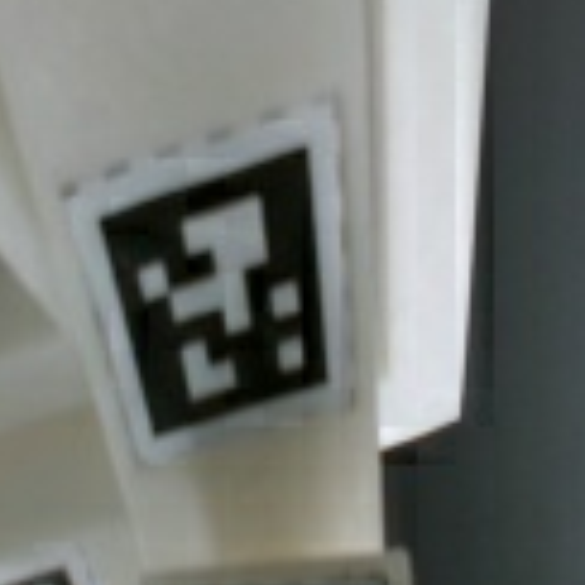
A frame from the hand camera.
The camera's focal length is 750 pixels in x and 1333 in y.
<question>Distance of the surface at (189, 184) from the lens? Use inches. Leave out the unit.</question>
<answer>2.7</answer>
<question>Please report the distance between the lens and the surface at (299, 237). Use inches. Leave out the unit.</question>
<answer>2.9</answer>
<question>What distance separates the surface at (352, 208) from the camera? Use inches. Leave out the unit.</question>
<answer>2.9</answer>
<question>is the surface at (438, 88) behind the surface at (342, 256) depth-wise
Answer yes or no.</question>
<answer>Yes.</answer>
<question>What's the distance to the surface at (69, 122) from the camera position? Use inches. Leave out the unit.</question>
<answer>2.5</answer>
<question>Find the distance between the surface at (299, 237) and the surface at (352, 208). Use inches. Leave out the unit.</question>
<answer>0.2</answer>
